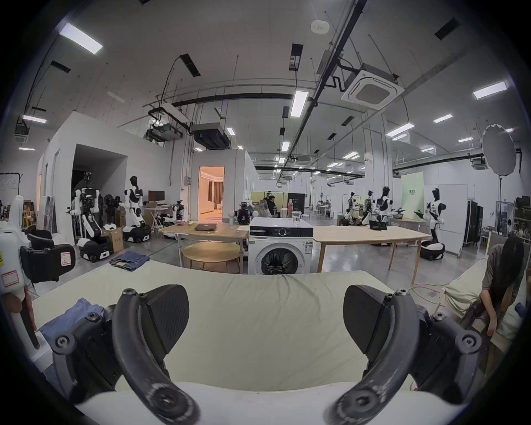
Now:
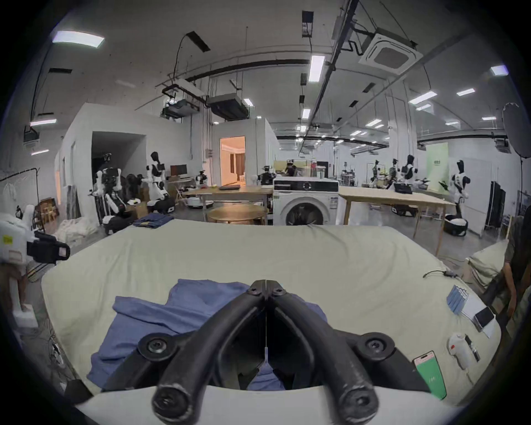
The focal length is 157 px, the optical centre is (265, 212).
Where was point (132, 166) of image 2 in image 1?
[110, 186]
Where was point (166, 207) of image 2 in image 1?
[141, 235]
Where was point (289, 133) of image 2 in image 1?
[268, 163]
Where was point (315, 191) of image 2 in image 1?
[290, 237]
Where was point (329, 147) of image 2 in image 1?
[306, 178]
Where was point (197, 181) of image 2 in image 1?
[174, 211]
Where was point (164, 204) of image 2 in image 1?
[139, 232]
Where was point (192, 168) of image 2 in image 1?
[170, 194]
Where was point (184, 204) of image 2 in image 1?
[159, 233]
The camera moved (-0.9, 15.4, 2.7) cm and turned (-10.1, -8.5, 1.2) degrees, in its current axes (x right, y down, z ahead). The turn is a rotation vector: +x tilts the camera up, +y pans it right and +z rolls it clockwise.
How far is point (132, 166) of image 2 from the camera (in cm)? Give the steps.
In image 1: (110, 186)
Lens distortion: too large to triangulate
Depth by eye ≈ 397.2 cm
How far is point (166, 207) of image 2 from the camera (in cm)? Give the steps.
In image 1: (141, 235)
Lens distortion: too large to triangulate
Depth by eye ≈ 332.2 cm
